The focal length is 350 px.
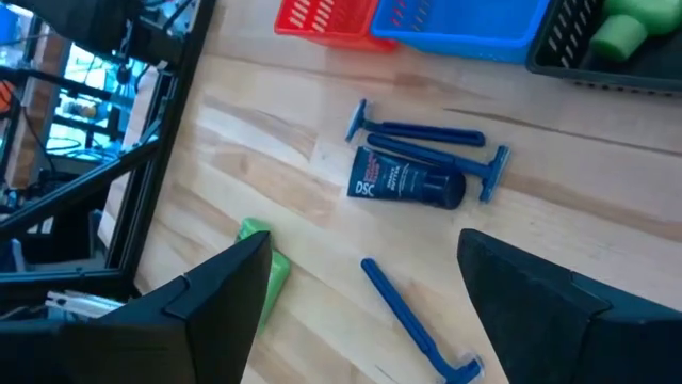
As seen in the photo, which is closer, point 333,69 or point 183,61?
point 333,69

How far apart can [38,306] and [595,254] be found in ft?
2.035

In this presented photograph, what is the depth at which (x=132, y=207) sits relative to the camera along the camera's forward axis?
1.805ft

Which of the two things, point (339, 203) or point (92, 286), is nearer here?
point (339, 203)

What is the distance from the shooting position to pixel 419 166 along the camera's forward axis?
0.834 ft

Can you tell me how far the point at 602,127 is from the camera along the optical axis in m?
0.209

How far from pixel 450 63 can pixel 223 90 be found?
308mm

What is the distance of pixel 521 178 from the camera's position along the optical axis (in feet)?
0.762

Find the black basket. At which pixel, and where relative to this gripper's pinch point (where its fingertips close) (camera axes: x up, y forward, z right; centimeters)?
[577,53], offset (10.4, 10.5, 13.7)

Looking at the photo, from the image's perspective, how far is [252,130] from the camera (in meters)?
0.414

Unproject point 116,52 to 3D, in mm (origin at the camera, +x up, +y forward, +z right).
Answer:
(178, 441, -285)

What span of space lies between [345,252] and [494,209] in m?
0.131

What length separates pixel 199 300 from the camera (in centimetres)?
6.4

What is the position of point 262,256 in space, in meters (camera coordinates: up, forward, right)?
(-0.017, 0.094, -0.021)

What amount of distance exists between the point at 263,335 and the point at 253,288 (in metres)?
0.305

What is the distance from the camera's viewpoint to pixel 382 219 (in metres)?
0.293

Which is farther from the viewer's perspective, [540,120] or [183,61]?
[183,61]

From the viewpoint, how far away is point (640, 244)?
192mm
